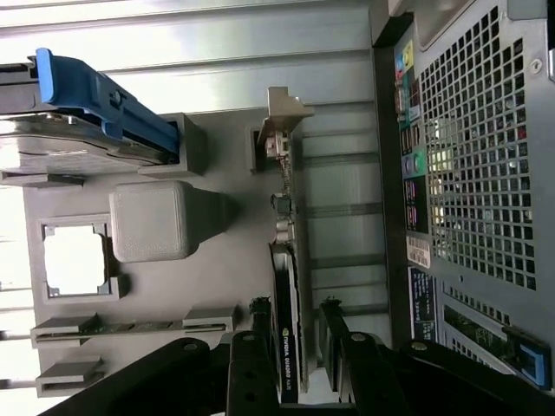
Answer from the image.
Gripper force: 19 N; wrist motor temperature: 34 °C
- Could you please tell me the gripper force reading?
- The gripper force reading is 19 N.
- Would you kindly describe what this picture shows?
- A black gripper is holding a card labelled NVIDIA Quadro above a grey fixture with computer parts, next to a metal case with a perforated panel.
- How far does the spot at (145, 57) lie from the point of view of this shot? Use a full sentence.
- The spot at (145, 57) sits 10.5 in from the camera.
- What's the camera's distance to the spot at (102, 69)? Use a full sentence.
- The spot at (102, 69) lies at roughly 10.5 in from the camera.
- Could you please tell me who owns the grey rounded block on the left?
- I'm sorry, but I can't tell who owns it from the photo.
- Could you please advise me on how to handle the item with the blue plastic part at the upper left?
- Gently, without dropping or knocking it.
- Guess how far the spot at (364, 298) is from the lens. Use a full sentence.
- The estimated depth of the spot at (364, 298) from the camera is 10.5 in.
